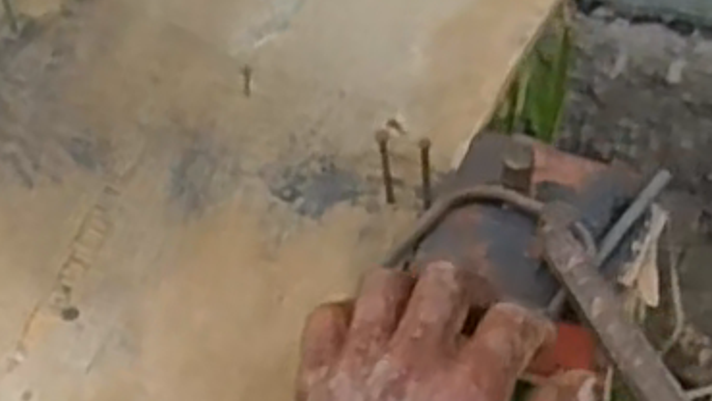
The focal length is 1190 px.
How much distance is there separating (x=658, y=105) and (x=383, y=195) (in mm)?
1023

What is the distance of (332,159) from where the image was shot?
1.999 ft

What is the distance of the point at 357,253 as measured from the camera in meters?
0.564

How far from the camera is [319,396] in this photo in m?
0.449

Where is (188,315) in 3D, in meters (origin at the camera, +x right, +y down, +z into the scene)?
(-0.078, 0.053, 0.545)

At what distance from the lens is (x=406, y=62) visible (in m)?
0.650

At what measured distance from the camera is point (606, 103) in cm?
155.7

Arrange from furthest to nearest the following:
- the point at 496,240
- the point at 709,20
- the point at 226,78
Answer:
the point at 709,20
the point at 226,78
the point at 496,240

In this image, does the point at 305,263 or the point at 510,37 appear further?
the point at 510,37

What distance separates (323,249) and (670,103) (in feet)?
3.467

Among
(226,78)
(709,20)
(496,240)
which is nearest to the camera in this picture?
(496,240)

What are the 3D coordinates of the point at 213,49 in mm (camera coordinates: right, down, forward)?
(-80, -85, 662)

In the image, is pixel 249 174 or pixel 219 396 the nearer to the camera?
pixel 219 396

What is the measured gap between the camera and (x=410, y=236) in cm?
57.1

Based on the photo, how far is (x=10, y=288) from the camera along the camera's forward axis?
55.7cm

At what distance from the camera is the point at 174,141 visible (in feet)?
2.026

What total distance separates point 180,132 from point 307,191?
80 mm

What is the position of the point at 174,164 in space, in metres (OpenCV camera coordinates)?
(-0.094, -0.018, 0.608)

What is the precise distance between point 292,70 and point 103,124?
107 mm

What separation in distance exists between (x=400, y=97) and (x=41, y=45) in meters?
0.209

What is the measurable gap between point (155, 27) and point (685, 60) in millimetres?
999

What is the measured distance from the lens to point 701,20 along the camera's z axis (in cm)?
150.7

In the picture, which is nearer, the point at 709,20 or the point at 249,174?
the point at 249,174
